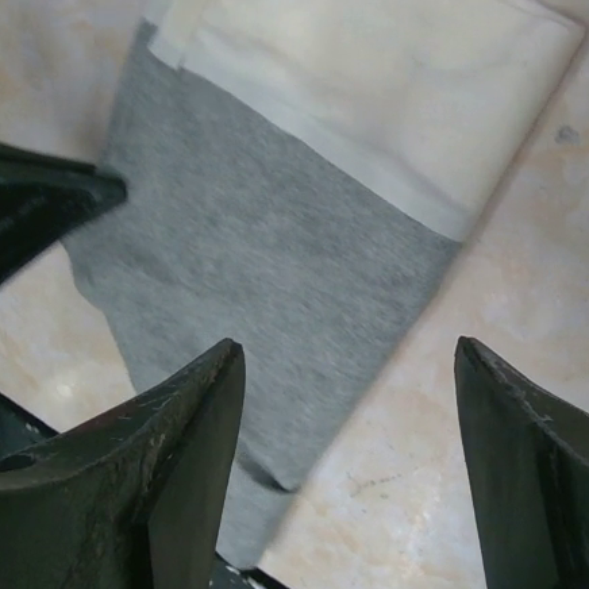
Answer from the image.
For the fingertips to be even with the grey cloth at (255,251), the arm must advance 8.7 cm.
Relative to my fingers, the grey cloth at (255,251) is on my left.
